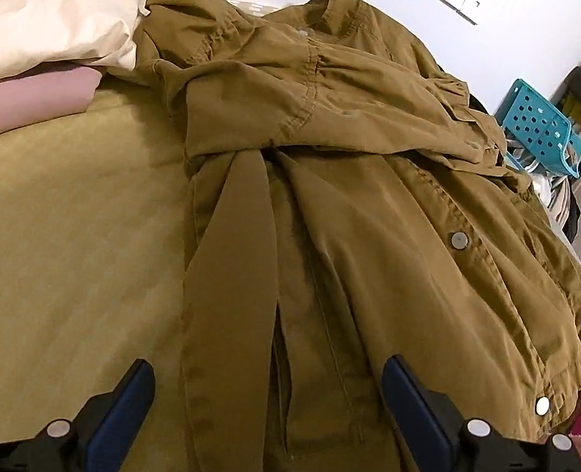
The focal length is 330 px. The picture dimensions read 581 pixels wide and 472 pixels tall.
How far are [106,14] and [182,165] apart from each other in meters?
0.128

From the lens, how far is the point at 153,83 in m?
0.200

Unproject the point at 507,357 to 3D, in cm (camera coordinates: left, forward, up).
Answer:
(-12.6, 14.9, -6.4)

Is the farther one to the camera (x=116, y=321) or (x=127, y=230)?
(x=127, y=230)

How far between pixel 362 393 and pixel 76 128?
215 millimetres

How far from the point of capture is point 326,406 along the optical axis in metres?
0.106

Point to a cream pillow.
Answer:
(14, 28)

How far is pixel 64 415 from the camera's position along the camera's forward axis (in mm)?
81

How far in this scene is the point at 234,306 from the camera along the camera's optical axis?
11.6 centimetres

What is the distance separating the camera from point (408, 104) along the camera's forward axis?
257 millimetres

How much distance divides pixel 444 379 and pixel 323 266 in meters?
0.069

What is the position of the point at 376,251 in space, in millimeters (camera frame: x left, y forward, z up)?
(-38, 142, -6)

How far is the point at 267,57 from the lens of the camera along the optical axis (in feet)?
0.754

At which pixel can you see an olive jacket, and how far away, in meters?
(335, 205), 0.153 meters

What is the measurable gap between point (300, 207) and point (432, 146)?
14.0cm

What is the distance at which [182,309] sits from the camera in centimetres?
11.9

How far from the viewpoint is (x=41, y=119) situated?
165 millimetres

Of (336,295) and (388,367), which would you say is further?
(336,295)
